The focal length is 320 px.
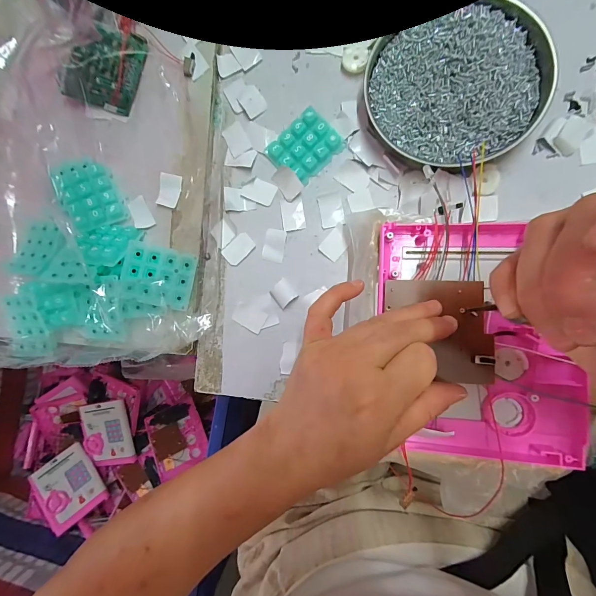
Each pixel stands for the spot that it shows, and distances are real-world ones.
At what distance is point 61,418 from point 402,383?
986mm

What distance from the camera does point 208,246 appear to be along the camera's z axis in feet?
0.963

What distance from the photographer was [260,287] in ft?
0.944

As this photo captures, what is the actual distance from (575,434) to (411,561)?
17.0 cm

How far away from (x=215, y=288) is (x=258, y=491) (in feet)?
0.564

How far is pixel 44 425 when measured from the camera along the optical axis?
0.823 m

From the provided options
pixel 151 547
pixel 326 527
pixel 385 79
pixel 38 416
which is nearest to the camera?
pixel 151 547

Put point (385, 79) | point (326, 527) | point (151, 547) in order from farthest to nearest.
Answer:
1. point (326, 527)
2. point (385, 79)
3. point (151, 547)

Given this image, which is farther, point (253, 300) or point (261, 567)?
point (261, 567)

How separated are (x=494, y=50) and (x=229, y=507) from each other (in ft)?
1.237

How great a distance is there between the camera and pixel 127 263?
10.58 inches

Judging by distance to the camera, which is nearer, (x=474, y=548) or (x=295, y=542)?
(x=474, y=548)

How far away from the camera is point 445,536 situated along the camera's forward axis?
0.940 feet

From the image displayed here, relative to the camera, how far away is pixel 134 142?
0.988ft

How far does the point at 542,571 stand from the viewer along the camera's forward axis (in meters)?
0.258

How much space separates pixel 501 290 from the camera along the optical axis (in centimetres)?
14.5

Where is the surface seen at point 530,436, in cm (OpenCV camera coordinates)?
(16.0, 9.6, 22.4)

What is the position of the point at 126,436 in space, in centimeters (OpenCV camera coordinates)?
(-42.7, 34.4, 76.6)

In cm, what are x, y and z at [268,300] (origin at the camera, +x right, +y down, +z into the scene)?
(-2.7, 0.2, 28.7)

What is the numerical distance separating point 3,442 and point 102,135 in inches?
43.34

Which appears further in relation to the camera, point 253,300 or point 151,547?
point 253,300

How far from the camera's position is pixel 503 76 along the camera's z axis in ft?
0.810
